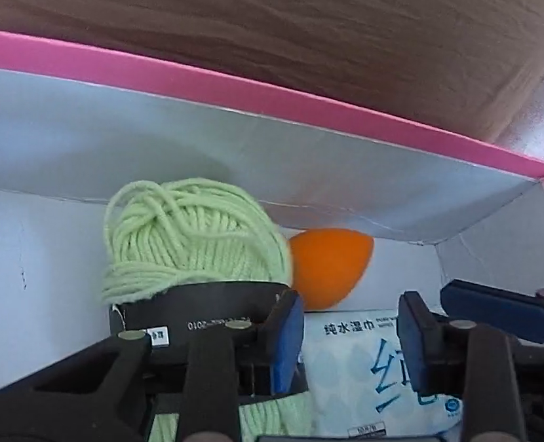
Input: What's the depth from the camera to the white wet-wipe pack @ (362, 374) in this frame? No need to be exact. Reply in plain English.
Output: Along the camera's viewing axis, the white wet-wipe pack @ (362, 374) is 23 cm out.
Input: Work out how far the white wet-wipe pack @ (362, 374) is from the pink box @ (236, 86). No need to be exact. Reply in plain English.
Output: The distance of the white wet-wipe pack @ (362, 374) from the pink box @ (236, 86) is about 15 cm.
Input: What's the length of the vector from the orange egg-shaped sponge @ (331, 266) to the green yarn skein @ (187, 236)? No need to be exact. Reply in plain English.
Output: The distance from the orange egg-shaped sponge @ (331, 266) to the green yarn skein @ (187, 236) is 9 cm.
